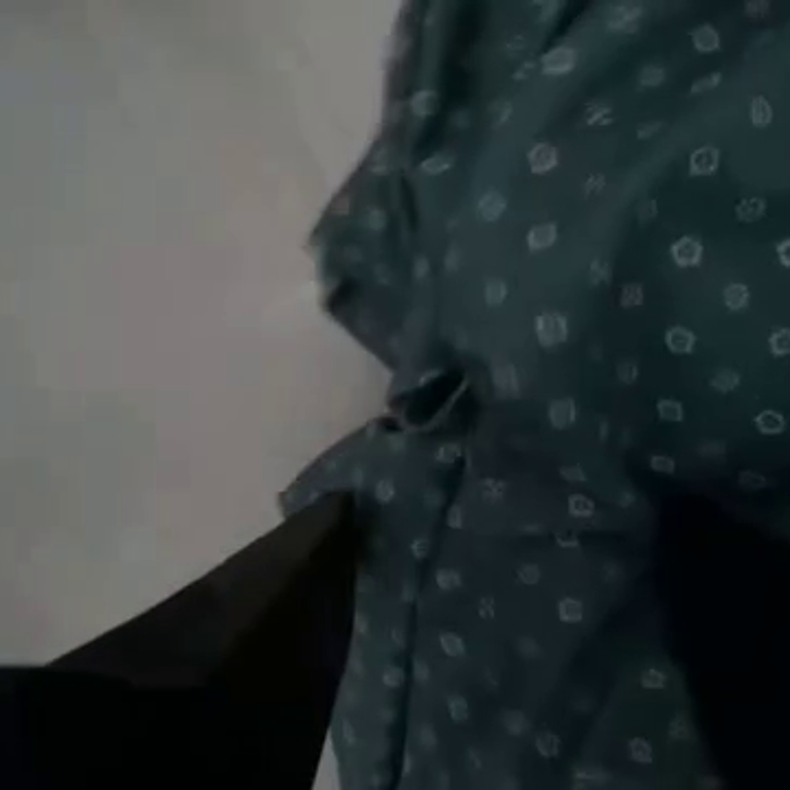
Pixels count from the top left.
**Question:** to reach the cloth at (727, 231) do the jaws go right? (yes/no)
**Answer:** yes

